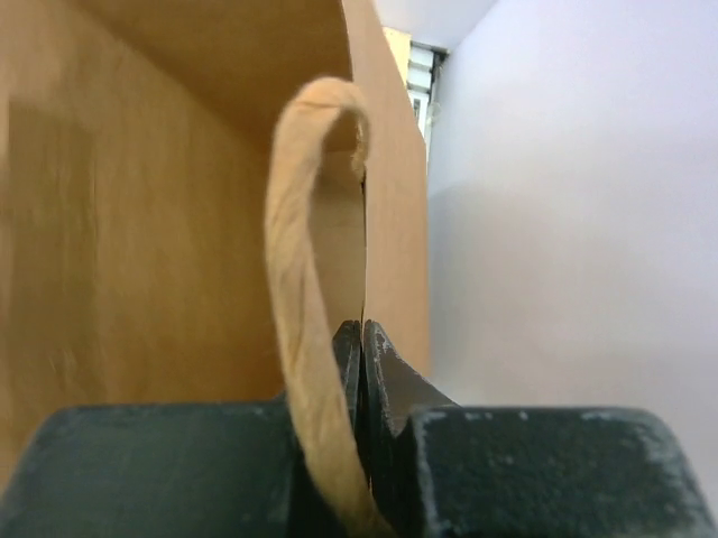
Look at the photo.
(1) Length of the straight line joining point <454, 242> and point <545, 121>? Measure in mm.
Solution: Approximately 161 millimetres.
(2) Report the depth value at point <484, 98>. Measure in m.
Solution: It's roughly 0.472 metres from the lens.
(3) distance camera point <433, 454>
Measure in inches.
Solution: It's roughly 1.2 inches from the lens.
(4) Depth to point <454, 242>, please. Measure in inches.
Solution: The depth is 19.1 inches.
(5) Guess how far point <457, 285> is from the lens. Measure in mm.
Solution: I'd estimate 468 millimetres.
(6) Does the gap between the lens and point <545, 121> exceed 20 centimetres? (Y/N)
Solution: Y
